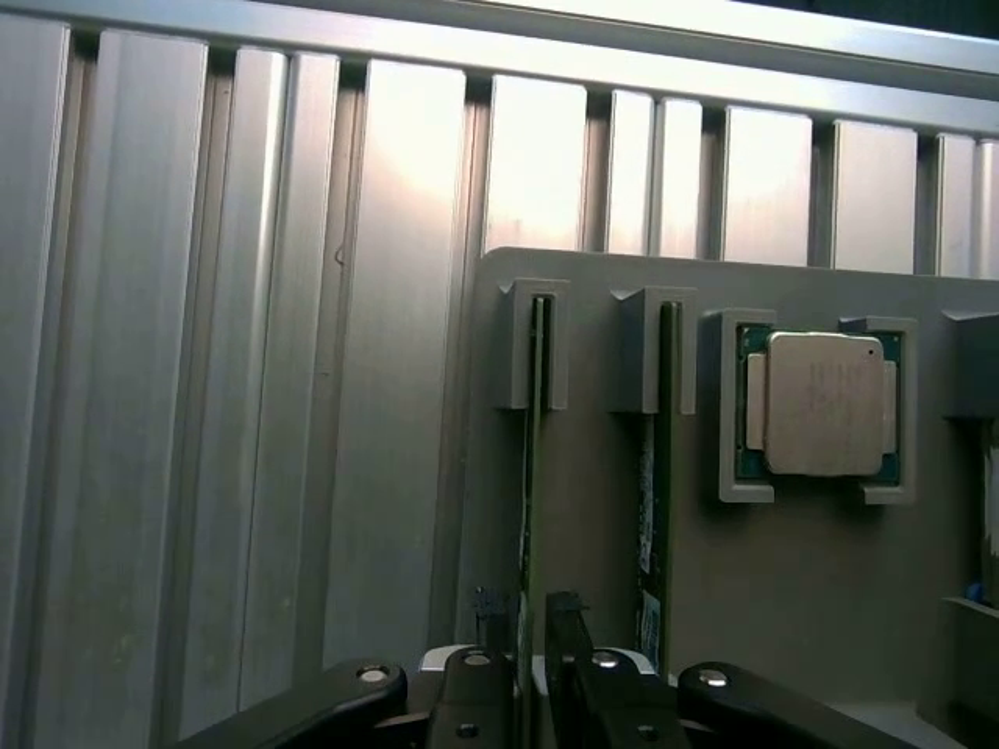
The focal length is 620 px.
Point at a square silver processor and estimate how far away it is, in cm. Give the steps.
Location: (820, 420)
Opposite edges: (820, 333), (820, 476)
Apparent span = 476 - 333 = 143 px
Physical span ~ 4.3 cm
Distance = focal length * physical span / apparent span = 620 * 4.3 / 143 = 18.6 cm
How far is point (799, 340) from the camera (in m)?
0.183
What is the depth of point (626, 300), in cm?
18.5
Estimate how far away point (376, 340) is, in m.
0.189
